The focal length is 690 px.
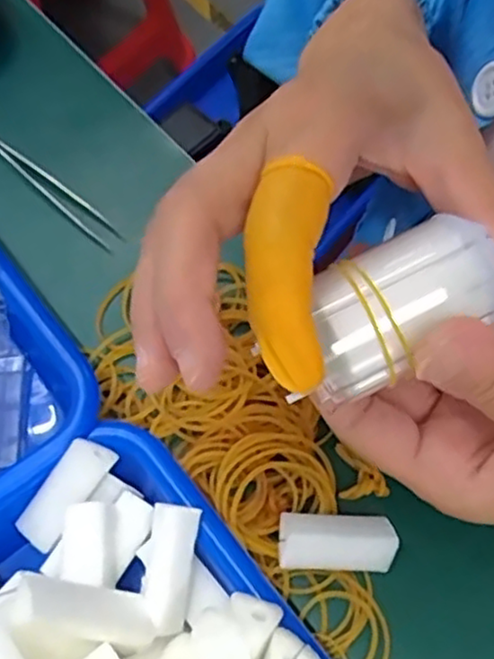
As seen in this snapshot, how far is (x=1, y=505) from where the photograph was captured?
0.887 feet

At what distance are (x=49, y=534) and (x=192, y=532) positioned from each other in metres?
0.06

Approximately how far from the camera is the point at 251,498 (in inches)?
11.08

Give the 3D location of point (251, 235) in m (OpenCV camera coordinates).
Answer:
(0.001, -0.025, 0.188)

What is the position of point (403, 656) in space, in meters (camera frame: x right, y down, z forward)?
(0.061, 0.127, 0.256)

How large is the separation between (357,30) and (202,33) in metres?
1.52

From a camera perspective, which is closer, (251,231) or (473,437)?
(251,231)

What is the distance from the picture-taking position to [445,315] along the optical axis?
18.8cm

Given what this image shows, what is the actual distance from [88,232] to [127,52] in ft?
3.54

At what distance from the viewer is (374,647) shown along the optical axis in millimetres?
259

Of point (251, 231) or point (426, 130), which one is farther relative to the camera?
point (426, 130)

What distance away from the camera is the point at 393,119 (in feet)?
0.69

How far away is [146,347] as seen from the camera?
0.19 meters

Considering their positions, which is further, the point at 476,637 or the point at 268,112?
the point at 476,637

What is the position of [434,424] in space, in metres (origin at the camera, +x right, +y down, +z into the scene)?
(0.063, 0.032, 0.225)

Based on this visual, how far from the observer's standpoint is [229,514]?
10.75 inches

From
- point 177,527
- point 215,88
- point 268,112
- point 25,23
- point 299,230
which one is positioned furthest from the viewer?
point 215,88

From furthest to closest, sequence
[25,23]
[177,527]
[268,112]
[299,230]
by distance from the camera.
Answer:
[25,23] > [177,527] > [268,112] > [299,230]

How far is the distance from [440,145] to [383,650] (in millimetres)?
187

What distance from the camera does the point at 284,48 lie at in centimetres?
35.9

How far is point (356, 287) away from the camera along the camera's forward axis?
19.1 cm

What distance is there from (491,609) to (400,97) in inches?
7.58

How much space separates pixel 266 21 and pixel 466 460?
25.2 centimetres
